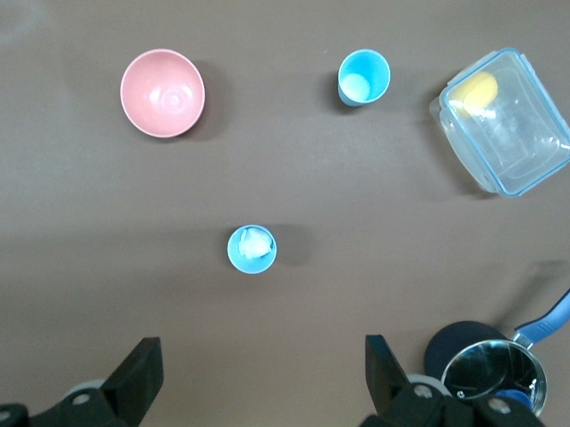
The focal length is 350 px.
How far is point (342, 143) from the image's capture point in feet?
1.96

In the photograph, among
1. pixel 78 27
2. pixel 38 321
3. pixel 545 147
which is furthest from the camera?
pixel 38 321

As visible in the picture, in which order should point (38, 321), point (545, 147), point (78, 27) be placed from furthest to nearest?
1. point (38, 321)
2. point (78, 27)
3. point (545, 147)

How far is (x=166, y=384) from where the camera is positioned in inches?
25.67

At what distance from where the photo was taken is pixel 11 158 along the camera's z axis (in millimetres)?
611

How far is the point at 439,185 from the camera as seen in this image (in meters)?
0.60

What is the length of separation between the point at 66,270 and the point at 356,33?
662mm

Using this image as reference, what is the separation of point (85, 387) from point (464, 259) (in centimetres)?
63.5

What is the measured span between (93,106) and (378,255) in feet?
1.84

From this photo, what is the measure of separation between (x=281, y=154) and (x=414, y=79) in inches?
10.20

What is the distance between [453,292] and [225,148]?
48.3 cm

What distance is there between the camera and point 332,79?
585mm

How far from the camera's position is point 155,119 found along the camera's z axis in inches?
22.90

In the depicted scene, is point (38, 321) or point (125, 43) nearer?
point (125, 43)

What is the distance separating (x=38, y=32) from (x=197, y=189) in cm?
37.4

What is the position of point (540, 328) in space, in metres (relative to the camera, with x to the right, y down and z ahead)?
(0.412, 0.186, 0.549)

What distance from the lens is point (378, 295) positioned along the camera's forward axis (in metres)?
0.62

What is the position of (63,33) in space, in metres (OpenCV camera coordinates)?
(-0.375, -0.305, 0.586)

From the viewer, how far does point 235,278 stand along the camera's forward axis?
62.7cm

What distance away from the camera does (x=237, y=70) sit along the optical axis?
0.59 m

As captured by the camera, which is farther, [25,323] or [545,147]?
[25,323]

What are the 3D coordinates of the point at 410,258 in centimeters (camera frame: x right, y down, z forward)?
(22.4, 8.0, 61.6)
